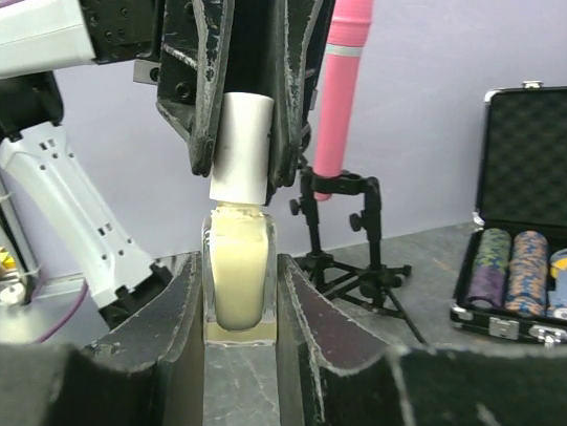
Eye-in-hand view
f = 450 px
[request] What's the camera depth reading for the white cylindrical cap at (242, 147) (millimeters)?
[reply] Approximately 123 millimetres.
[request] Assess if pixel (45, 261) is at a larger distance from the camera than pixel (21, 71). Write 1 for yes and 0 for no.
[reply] 1
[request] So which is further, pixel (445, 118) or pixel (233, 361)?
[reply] Pixel (445, 118).
